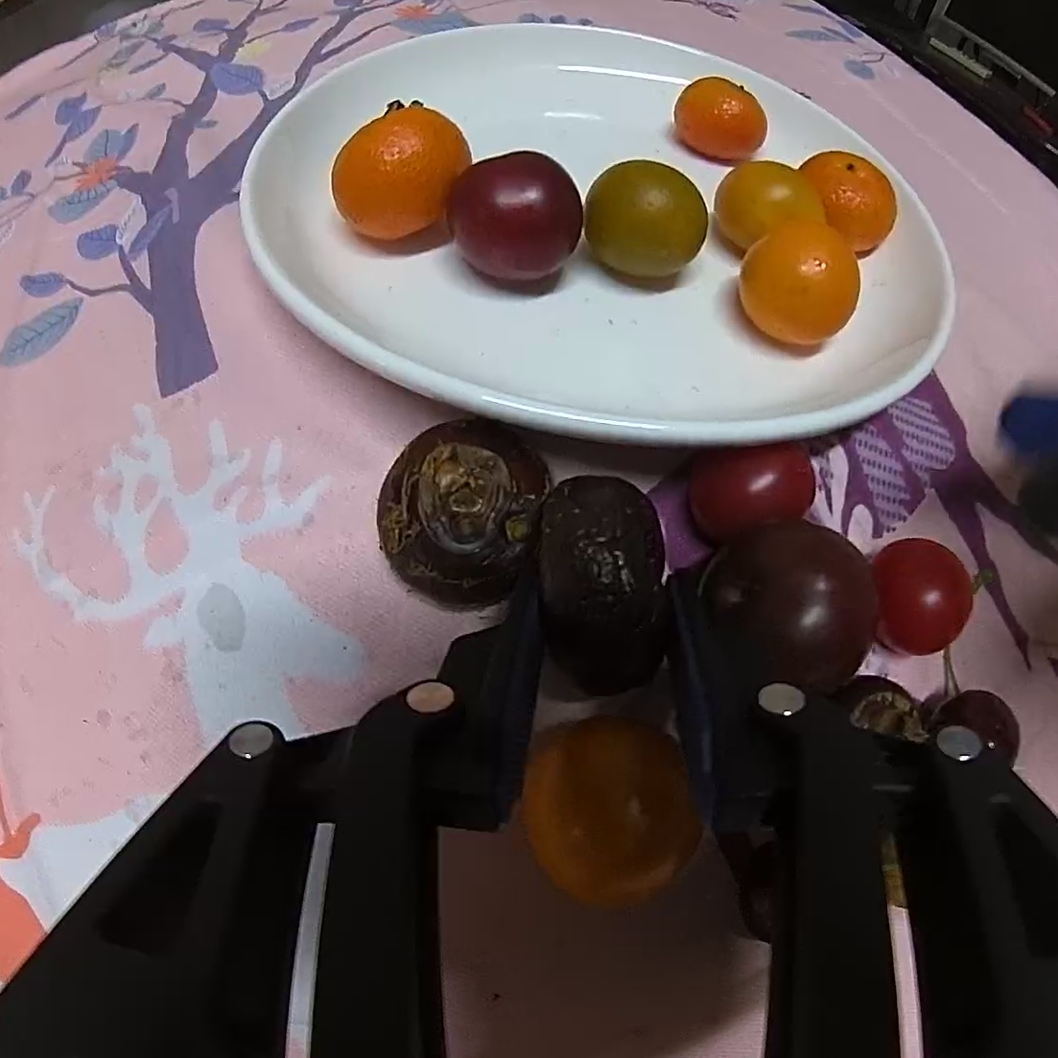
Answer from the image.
Which way would a fan aimed from the smooth orange citrus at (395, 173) at the small dark purple round fruit at (789, 584) push the air, right or left as seen by the camera? right
Which way, leftward or rightward in the camera's view, must the smooth orange citrus be slid to knock into the small dark purple round fruit at (789, 584)? rightward
If a scanner read this picture from top to bottom, which of the smooth orange citrus or the wrinkled dark brown fruit at (602, 537) would get scanned first? the smooth orange citrus
If this photo were rotated 180 degrees, which would then sit nearer the top edge, the small dark purple round fruit at (789, 584) or the smooth orange citrus? the small dark purple round fruit
